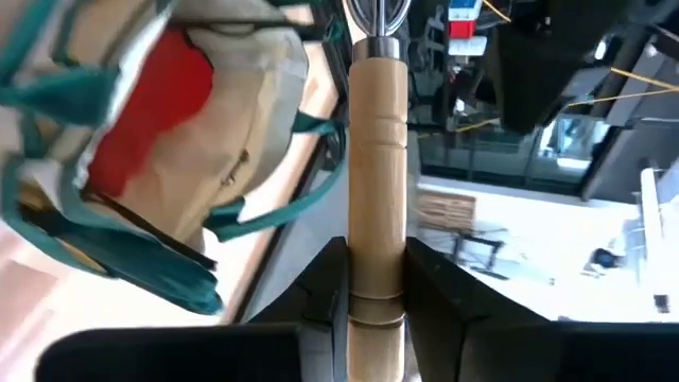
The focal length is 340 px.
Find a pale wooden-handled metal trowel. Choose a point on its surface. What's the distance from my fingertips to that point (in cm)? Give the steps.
Where the fingertips would meet: pixel (379, 248), depth ≈ 10.9 cm
Pale wooden-handled metal trowel: pixel (378, 160), depth ≈ 8.9 cm
Ahead = object depth - fingertip depth = 8.9 - 10.9 = -2.0 cm
Right of the fingertips ≈ -0.2 cm
Down from the fingertips ≈ -2.6 cm
Total distance = √(ahead² + right² + down²) = √((-2.0)² + (-0.2)² + (-2.6)²) = 3.3 cm
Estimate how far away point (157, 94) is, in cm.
23.9
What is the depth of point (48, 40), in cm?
15.0
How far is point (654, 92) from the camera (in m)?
3.22
